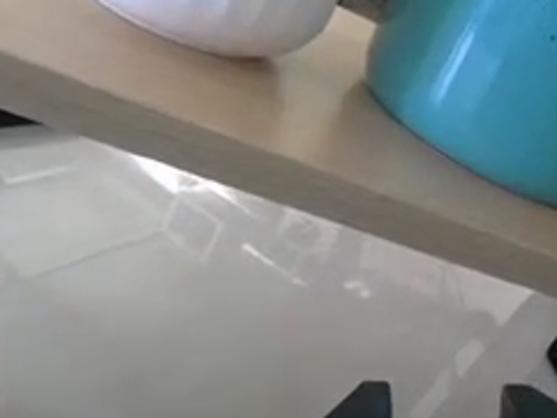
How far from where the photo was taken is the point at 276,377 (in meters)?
0.303

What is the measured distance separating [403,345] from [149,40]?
212 mm

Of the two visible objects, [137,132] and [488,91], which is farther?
[488,91]

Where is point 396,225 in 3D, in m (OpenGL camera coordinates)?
(0.031, -0.004, -0.194)

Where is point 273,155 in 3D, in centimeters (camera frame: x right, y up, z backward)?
(-0.1, 1.2, -18.1)

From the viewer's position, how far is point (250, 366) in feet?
0.998

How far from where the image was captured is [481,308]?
426mm

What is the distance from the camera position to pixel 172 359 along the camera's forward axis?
0.290 metres

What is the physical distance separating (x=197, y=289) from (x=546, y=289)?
16.7 centimetres

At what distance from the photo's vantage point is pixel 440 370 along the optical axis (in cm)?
35.6

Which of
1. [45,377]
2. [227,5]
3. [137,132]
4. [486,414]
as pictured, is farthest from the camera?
[486,414]

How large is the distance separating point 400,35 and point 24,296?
16.8 cm

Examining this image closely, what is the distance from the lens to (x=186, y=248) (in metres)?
0.355

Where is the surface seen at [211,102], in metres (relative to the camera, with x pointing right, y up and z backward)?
(-0.016, 0.025, -0.189)

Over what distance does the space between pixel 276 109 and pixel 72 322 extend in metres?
0.134

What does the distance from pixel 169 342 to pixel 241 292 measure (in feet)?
0.181

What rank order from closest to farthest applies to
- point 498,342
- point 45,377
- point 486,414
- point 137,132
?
point 137,132 → point 45,377 → point 486,414 → point 498,342

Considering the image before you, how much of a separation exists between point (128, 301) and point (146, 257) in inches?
1.27

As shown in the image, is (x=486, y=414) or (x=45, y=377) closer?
(x=45, y=377)

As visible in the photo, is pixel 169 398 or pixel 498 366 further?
pixel 498 366

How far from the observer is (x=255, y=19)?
8.12 inches

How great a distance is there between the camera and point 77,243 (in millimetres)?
328

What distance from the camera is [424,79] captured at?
0.234 m
